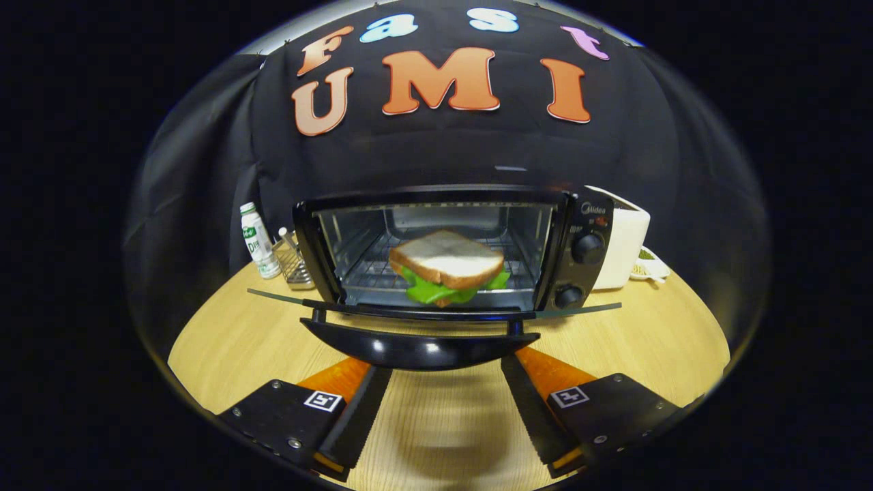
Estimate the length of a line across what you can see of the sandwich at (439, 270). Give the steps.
True size ≈ 9.6 cm
Edge pixels: (408, 281), (497, 251)
Apparent size = sqrt((497 - 408)^2 + (281 - 251)^2) = 94 px
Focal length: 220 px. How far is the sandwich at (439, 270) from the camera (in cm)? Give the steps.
Depth = focal length * true size / apparent size = 220 * 9.6 / 94 = 22.5 cm
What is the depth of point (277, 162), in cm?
63.7
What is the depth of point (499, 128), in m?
0.51
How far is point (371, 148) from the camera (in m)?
0.59
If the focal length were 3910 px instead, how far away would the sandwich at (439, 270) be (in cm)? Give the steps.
Depth = focal length * true size / apparent size = 3910 * 9.6 / 94 = 399.3 cm
